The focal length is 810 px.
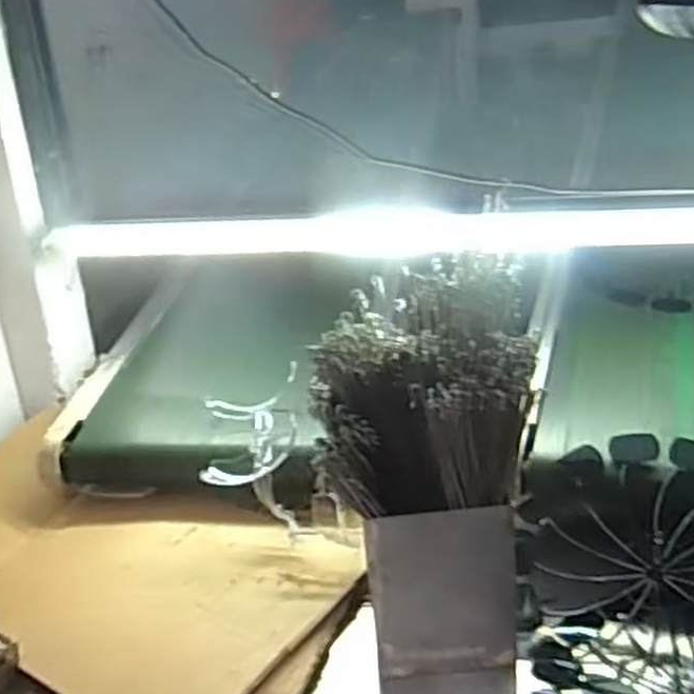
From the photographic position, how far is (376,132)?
7.596ft

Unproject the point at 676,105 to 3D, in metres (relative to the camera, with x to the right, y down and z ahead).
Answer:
(0.671, -0.491, 1.621)

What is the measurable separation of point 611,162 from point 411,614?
4.215ft

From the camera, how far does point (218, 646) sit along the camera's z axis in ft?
2.980

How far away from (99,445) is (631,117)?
4.253 feet

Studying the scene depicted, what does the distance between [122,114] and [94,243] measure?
0.754 feet

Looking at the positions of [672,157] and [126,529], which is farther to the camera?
[672,157]

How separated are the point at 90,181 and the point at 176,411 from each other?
1.458 ft

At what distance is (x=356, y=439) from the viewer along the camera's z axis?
2.564 feet

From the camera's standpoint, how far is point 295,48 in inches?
108.25

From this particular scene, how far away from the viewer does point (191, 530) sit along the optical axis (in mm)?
1093

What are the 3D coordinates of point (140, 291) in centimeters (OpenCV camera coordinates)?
(-37.3, -10.2, 145.6)

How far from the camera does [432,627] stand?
32.82 inches

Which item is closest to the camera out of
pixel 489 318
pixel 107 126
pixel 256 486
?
pixel 489 318

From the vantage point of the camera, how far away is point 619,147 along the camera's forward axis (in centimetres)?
176.5

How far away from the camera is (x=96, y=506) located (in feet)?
3.944

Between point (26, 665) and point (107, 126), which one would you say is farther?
point (107, 126)

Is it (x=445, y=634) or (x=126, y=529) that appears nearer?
(x=445, y=634)

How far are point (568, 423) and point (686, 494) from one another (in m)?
0.171

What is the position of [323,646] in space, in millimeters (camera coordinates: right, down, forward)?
(-26, 331, 919)

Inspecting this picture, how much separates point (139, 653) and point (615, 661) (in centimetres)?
51.5

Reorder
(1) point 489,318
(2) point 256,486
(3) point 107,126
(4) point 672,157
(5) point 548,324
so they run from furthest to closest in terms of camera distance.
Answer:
(4) point 672,157 → (3) point 107,126 → (5) point 548,324 → (2) point 256,486 → (1) point 489,318

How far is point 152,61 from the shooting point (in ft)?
4.515
